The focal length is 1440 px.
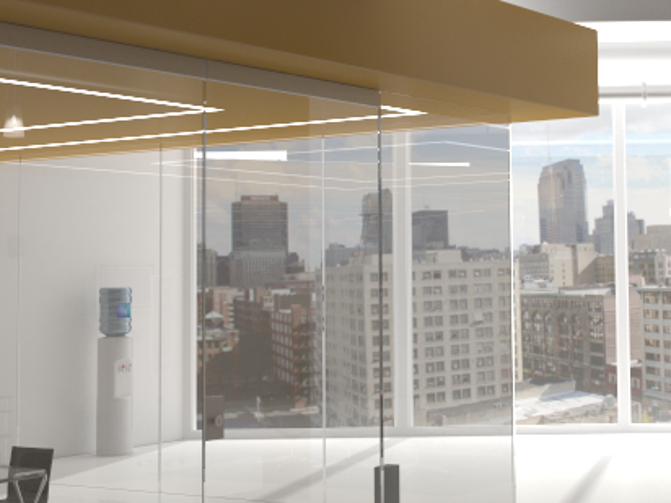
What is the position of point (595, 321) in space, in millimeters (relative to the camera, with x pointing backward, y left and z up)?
(-18505, -3351, -914)

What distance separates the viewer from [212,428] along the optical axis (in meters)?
8.56

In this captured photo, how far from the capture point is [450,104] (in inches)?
418

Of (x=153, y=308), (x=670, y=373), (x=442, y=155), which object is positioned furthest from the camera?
(x=670, y=373)

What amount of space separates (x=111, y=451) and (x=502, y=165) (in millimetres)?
4405

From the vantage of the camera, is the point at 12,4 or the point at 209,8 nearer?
the point at 12,4

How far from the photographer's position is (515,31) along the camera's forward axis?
1041 cm

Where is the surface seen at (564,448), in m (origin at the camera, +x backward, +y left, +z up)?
(-16.93, -2.69, -2.32)

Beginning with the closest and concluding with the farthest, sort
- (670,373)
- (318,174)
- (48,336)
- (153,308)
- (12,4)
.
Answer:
(12,4), (48,336), (153,308), (318,174), (670,373)

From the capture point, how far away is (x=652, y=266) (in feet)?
60.4

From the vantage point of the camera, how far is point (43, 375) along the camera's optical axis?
25.0 ft

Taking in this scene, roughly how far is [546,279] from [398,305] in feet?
29.1

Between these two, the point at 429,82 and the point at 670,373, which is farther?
the point at 670,373

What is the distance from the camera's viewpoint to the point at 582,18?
11.8 meters

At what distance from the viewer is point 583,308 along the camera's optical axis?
1852 centimetres

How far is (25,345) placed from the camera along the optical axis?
296 inches

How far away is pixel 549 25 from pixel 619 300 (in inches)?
324

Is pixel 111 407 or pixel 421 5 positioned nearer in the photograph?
pixel 111 407

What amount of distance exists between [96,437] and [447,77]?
343cm

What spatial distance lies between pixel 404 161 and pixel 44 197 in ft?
10.5

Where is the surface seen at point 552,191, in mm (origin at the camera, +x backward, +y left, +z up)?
(-18615, -2820, 779)

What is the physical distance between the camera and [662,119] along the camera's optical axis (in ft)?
60.5

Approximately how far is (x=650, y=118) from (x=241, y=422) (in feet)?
36.3
